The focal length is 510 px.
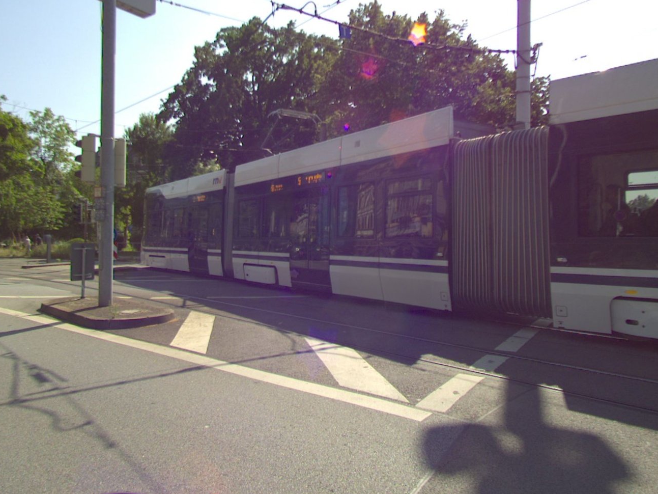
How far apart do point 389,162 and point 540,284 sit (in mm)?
3621

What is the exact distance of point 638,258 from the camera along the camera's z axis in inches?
256

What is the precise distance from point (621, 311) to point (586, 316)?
0.49m

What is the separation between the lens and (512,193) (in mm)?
7831

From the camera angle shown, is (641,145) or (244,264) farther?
(244,264)

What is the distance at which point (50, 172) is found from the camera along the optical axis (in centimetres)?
6637

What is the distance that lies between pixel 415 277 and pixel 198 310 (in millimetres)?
4596

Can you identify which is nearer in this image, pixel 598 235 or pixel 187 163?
pixel 598 235

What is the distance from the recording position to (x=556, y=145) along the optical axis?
728cm

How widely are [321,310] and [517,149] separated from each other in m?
5.10

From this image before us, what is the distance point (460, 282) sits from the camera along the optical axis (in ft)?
27.8

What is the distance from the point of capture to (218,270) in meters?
16.4

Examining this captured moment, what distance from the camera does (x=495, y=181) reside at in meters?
8.05

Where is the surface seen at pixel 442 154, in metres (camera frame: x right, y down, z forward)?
(1.93, -1.54, 8.71)

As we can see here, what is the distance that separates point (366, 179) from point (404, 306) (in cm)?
265

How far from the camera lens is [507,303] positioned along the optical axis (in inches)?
314

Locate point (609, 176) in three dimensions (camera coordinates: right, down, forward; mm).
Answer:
(3593, -877, 6661)

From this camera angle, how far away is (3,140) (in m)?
41.3

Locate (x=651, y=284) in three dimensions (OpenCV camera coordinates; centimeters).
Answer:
(391, 43, 641)

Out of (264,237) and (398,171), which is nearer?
(398,171)

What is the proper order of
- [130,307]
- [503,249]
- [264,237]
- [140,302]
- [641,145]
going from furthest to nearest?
1. [264,237]
2. [140,302]
3. [130,307]
4. [503,249]
5. [641,145]

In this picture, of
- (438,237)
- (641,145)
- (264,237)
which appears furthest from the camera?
(264,237)

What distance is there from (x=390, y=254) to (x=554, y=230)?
3.18m
